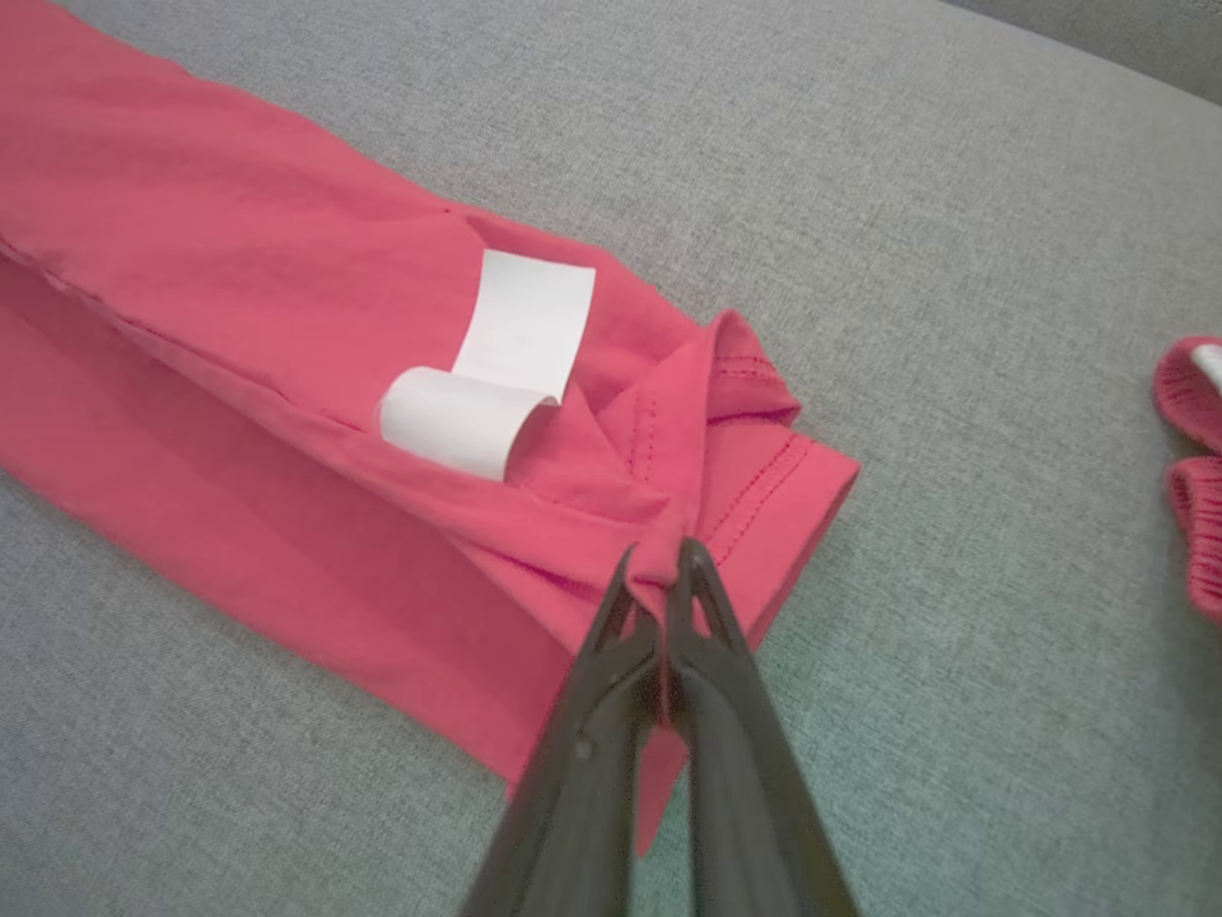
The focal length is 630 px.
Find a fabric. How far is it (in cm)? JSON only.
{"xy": [681, 446], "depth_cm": 13.5}
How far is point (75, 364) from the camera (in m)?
0.182
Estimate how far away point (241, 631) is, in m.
0.162
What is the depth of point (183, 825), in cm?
15.1
